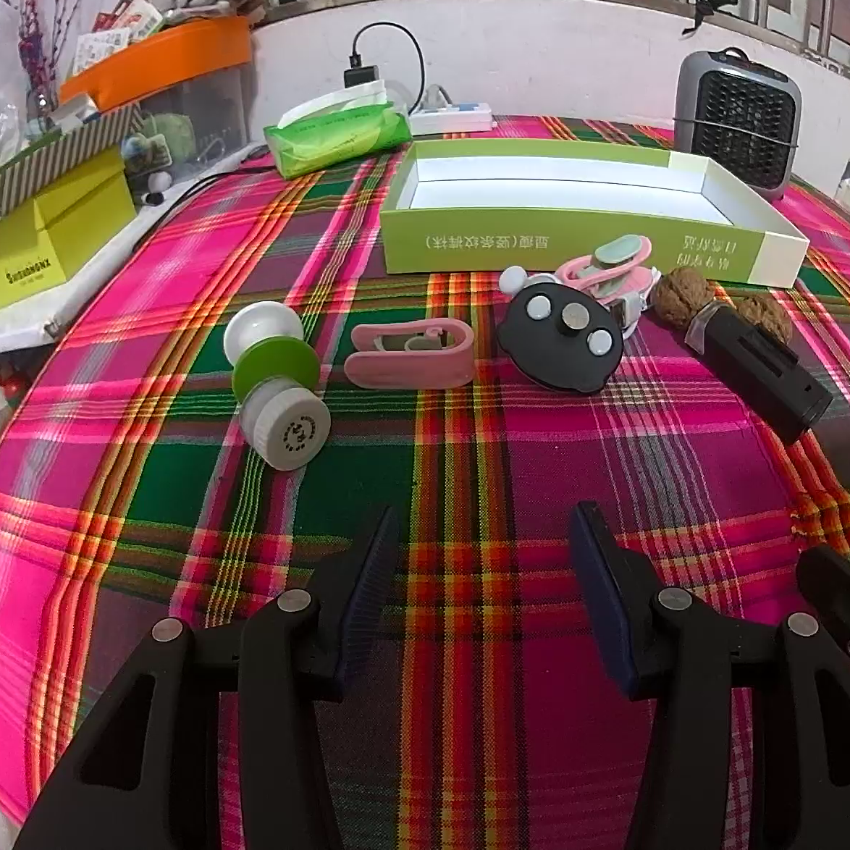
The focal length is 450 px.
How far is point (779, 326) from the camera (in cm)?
17.1
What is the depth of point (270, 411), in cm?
12.3
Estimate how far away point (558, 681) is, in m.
0.094
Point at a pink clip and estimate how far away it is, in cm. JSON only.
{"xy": [411, 355], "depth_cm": 15.3}
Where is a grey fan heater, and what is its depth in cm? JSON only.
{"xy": [737, 119], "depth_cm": 27.6}
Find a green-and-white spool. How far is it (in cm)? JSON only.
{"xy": [277, 373], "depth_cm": 13.9}
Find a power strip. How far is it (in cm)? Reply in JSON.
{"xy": [451, 116], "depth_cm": 43.6}
